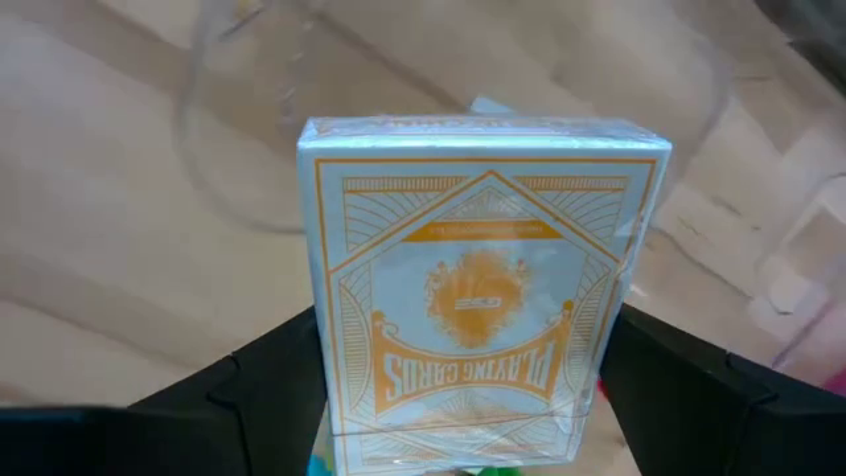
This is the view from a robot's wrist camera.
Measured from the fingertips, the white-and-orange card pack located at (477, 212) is 4.1 cm away.
